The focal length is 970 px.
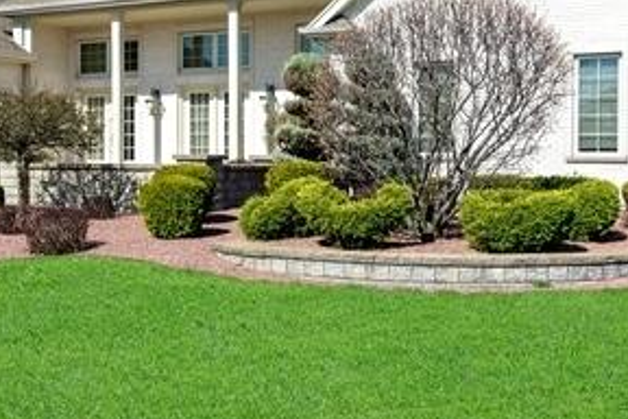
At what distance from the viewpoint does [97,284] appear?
35.2 ft

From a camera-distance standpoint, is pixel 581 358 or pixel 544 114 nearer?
pixel 581 358

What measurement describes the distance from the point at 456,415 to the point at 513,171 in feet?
39.2

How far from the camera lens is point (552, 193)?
12.6m

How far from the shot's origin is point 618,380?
790cm

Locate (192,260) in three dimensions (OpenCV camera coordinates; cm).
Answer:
(-157, 66, 1257)

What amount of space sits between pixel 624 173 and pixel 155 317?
11734 mm

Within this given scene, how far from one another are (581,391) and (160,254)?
22.2ft

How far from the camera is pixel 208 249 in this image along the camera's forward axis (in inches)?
522

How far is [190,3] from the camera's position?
23119mm

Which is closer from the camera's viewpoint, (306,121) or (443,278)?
(443,278)

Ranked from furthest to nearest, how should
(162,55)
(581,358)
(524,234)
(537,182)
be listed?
(162,55), (537,182), (524,234), (581,358)

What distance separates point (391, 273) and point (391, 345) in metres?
2.93

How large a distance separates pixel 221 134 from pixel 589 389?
1890 centimetres

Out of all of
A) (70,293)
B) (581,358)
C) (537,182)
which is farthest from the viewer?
(537,182)

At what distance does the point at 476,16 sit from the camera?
13.7 metres

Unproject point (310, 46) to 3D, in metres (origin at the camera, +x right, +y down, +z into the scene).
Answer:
(-0.08, -4.04, 23.99)

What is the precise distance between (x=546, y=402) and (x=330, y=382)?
1.52 metres

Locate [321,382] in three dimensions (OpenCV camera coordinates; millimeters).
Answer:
(40, 1293, 7521)

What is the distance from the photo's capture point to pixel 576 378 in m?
7.88

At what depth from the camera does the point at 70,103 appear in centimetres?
1700

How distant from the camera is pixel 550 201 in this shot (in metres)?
12.2

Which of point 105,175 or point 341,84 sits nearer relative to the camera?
point 341,84
